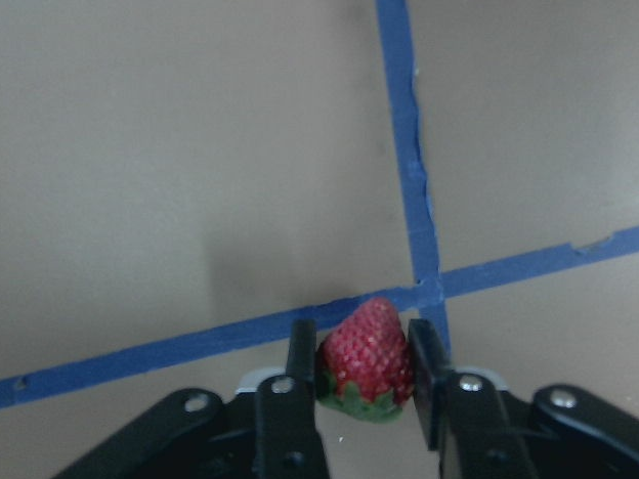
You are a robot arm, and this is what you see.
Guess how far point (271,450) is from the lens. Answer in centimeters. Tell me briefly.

The z-distance from the camera to point (271,450) is 8.5 cm.

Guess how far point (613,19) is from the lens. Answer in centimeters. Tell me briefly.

The z-distance from the camera to point (613,19) is 15.4 cm.

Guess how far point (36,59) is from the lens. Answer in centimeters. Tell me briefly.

The z-distance from the camera to point (36,59) is 13.4 cm.

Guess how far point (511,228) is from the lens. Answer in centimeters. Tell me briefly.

The z-distance from the camera to point (511,228) is 16.6 cm.

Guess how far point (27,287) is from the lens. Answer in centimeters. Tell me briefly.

The z-distance from the camera to point (27,287) is 14.9 cm.

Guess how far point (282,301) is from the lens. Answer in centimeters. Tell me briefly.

The z-distance from the camera to point (282,301) is 16.0 cm.

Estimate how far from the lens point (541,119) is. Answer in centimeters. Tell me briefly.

Point (541,119) has a depth from the camera of 15.8 cm.

